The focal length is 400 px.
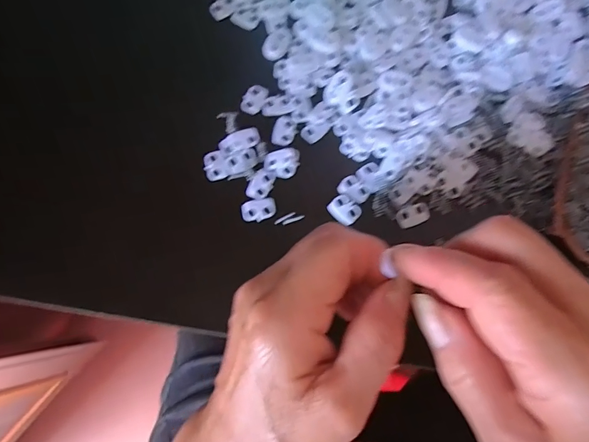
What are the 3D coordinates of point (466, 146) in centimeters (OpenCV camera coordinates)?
(11.0, -4.8, 25.8)

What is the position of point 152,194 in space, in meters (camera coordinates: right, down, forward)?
(-0.186, -0.035, 0.528)

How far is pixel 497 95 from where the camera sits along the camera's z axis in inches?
10.56

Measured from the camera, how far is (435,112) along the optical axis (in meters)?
0.260

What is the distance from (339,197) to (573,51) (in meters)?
0.191

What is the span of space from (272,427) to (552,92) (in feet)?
0.903

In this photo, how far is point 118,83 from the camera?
20.37 inches

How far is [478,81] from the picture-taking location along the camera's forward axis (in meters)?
0.269

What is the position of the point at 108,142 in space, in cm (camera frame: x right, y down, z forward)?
(-22.9, -9.6, 49.8)

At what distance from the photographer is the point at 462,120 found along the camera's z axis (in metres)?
0.260

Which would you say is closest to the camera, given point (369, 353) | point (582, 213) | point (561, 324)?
point (561, 324)

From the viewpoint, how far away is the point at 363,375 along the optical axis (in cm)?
15.3

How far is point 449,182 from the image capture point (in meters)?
0.256

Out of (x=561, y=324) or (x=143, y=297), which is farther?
(x=143, y=297)

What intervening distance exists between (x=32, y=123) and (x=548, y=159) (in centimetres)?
47.1

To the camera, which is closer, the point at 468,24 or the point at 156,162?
the point at 468,24

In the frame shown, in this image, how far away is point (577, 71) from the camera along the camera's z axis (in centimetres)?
26.8

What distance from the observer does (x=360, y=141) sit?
0.259 metres

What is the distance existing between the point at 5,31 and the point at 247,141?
1.118 feet

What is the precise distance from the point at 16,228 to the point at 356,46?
33.4 cm

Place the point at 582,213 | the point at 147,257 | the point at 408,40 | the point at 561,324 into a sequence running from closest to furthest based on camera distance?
the point at 561,324, the point at 582,213, the point at 408,40, the point at 147,257

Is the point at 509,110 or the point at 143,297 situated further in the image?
the point at 143,297

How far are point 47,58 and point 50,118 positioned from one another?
0.071m
